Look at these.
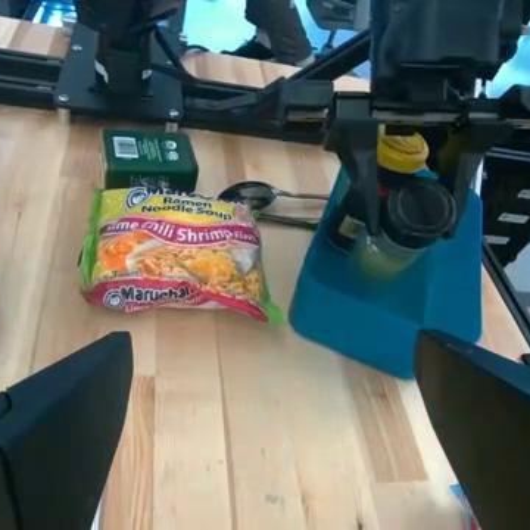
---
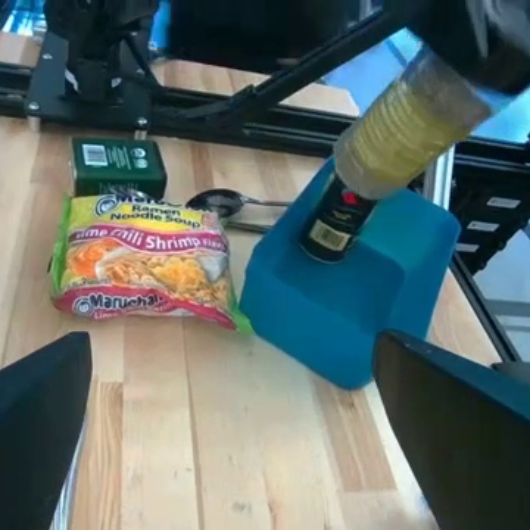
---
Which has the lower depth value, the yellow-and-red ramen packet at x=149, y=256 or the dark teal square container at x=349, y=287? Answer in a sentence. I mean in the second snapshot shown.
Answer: Out of the yellow-and-red ramen packet at x=149, y=256 and the dark teal square container at x=349, y=287, closest to the camera is the yellow-and-red ramen packet.
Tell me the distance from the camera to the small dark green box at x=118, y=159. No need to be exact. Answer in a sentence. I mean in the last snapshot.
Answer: The small dark green box at x=118, y=159 is at a depth of 43 cm.
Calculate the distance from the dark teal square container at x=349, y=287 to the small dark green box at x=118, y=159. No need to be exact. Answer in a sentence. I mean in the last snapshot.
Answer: The estimated distance from the small dark green box at x=118, y=159 to the dark teal square container at x=349, y=287 is 24 cm.
